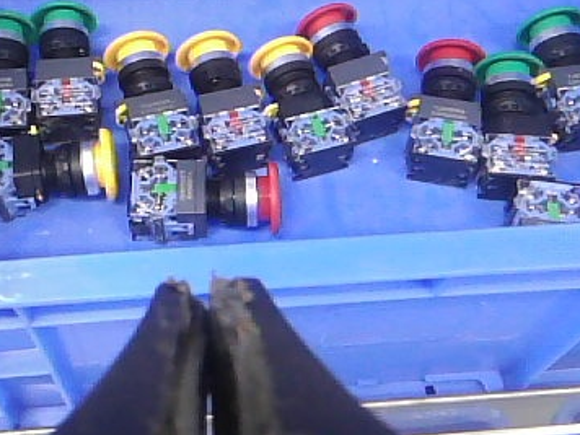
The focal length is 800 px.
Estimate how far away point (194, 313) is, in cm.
11.5
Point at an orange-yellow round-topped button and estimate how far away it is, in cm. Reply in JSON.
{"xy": [147, 41], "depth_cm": 44.7}
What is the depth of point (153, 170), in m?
0.406
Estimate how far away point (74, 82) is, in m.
0.433
